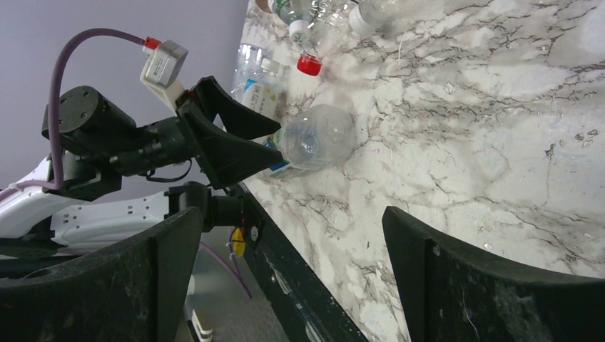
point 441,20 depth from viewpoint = 11.4 inches
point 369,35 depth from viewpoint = 14.7 inches
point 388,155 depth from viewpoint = 13.1 inches
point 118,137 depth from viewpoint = 13.1 inches
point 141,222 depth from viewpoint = 21.1 inches
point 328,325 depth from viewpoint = 15.7 inches
